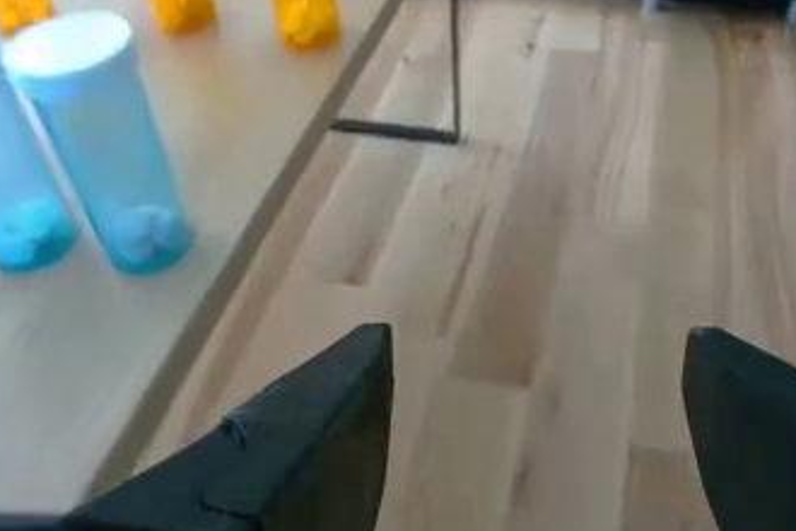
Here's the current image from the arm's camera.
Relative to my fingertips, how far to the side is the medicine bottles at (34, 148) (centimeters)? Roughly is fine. left: 12
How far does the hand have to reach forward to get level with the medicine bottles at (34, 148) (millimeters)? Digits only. 91
